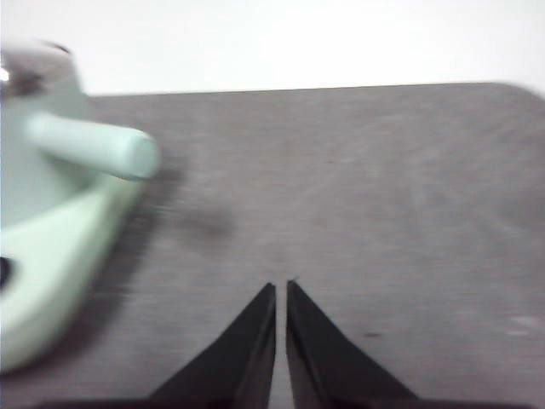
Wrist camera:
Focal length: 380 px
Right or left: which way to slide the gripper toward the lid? Left
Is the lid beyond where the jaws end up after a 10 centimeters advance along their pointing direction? Yep
